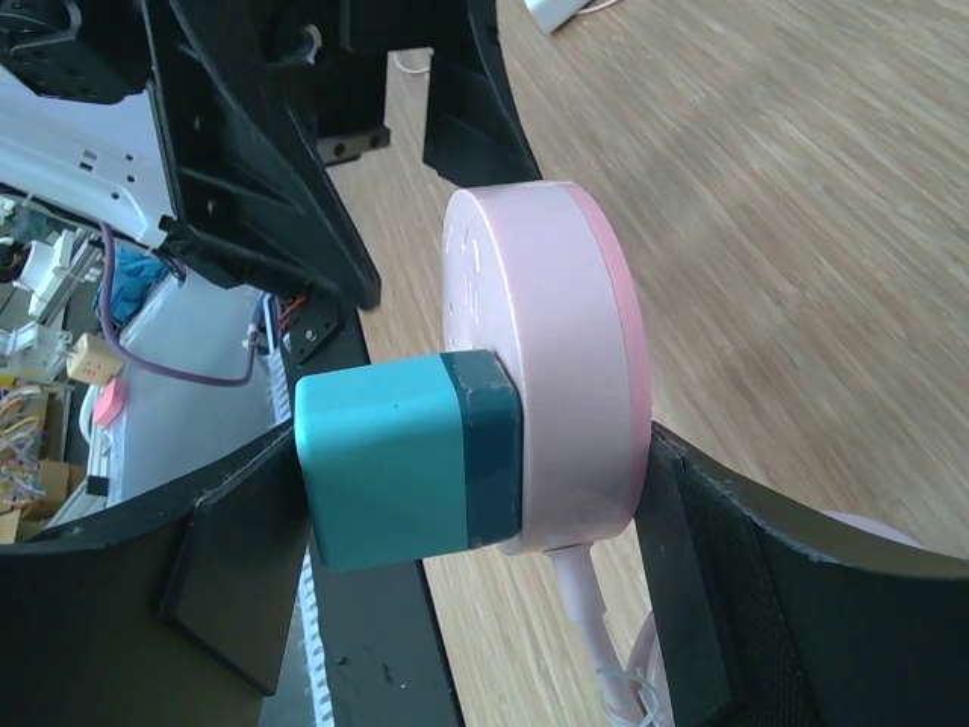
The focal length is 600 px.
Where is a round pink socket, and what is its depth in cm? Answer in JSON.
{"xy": [539, 291], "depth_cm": 12.1}
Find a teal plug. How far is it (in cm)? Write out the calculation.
Position in the image: (409, 446)
Edges: (305, 477), (520, 440)
Apparent size = sqrt((520 - 305)**2 + (477 - 440)**2) = 218 px
True size ~ 4.3 cm
Distance = focal length * true size / apparent size = 600 * 4.3 / 218 = 11.8 cm
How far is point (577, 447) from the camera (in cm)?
12.0
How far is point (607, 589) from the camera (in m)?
0.31
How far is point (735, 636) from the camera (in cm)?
9.0
